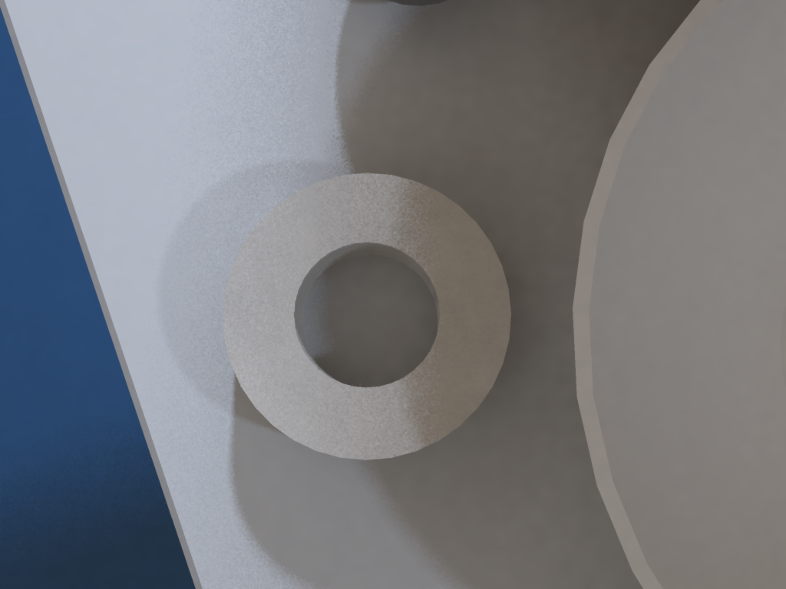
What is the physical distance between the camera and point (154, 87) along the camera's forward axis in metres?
0.261

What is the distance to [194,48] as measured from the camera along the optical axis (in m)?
0.262

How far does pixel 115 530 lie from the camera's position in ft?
3.784

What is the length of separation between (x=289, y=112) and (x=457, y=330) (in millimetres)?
70

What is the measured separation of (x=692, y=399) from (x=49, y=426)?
103.6cm

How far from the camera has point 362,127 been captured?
0.259 meters

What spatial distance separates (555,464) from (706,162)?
7.7 centimetres

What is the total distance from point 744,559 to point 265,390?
108 mm

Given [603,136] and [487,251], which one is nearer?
[487,251]

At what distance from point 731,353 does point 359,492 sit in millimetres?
92

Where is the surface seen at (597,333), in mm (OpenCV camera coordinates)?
(39, 7, 205)

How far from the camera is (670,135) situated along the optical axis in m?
0.221

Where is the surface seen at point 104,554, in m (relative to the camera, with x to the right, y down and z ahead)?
(-0.310, 0.279, 1.151)

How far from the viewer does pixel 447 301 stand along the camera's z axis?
23.5 cm

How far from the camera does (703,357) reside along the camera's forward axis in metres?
0.241

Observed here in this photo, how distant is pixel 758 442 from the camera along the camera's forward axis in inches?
9.58

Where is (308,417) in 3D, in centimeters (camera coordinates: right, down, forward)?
(-1.8, 2.7, 23.3)

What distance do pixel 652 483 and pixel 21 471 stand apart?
106.1 centimetres

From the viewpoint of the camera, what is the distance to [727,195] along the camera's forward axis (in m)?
0.241
